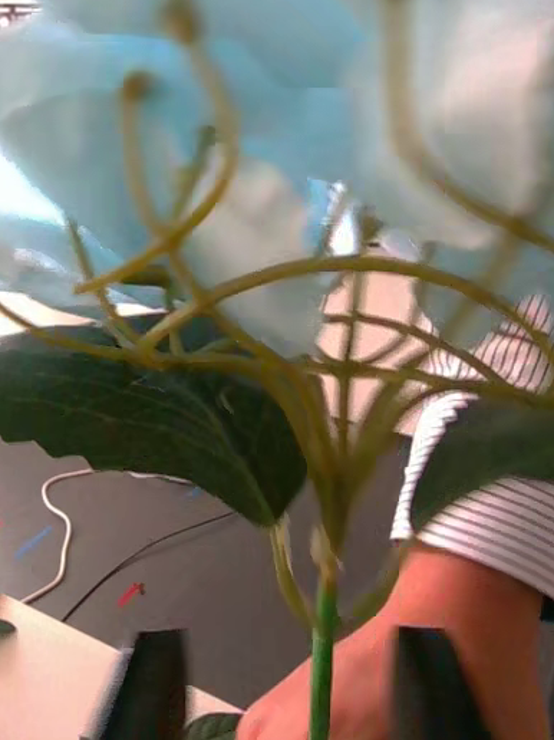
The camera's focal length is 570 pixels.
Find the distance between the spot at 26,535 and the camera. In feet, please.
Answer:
5.5ft.
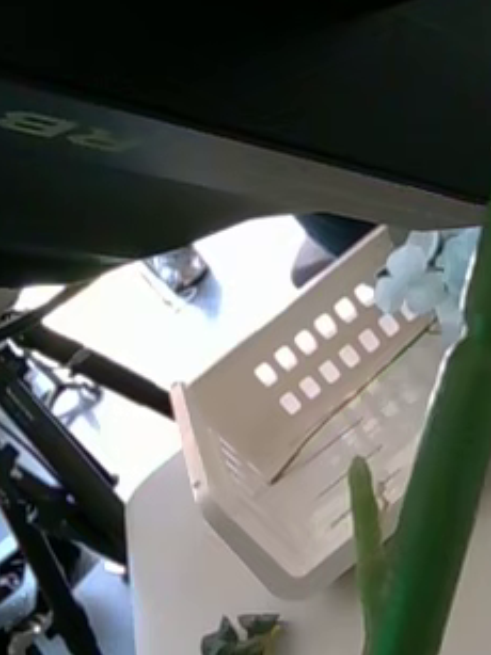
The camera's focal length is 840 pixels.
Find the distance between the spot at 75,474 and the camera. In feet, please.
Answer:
3.5ft.
